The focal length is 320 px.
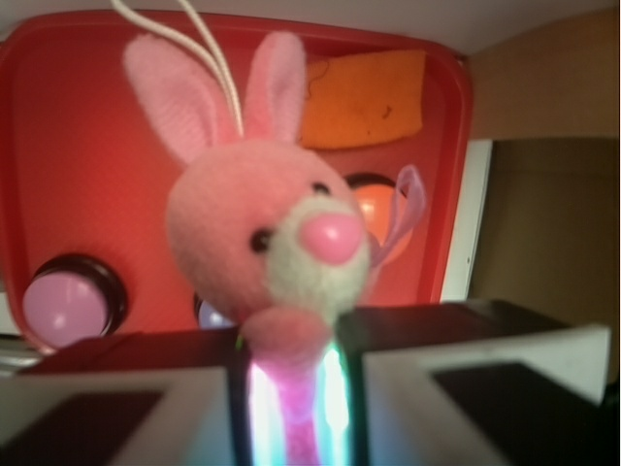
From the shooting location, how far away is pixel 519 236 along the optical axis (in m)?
0.274

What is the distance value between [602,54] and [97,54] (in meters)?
0.321

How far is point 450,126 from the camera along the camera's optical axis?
0.271 metres

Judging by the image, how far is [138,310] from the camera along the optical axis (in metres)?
0.283

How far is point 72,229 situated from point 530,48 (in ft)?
1.193

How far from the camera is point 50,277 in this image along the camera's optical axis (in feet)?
0.784

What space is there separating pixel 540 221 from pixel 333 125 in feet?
0.622

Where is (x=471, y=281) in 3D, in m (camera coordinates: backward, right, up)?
(-0.327, 0.183, -0.045)

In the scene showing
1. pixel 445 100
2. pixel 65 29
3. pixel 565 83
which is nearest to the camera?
pixel 565 83

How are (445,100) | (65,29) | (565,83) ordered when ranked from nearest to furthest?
(565,83) → (65,29) → (445,100)

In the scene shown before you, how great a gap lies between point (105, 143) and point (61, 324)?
0.150 meters

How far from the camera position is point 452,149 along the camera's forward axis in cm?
27.4

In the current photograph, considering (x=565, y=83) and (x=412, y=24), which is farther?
(x=412, y=24)

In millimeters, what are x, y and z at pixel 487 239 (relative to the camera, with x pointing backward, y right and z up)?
(-308, 190, -1)

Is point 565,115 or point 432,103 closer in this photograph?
point 565,115

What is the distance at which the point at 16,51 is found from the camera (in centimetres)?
21.2

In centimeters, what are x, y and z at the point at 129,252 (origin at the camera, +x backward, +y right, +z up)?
(-26.8, -14.1, -1.3)

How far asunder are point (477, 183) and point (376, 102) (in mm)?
139

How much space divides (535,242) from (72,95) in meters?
0.389

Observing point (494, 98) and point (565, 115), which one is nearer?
point (565, 115)

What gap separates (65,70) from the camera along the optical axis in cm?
22.3

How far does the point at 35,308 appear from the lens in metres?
0.242

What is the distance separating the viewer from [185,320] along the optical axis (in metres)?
0.292
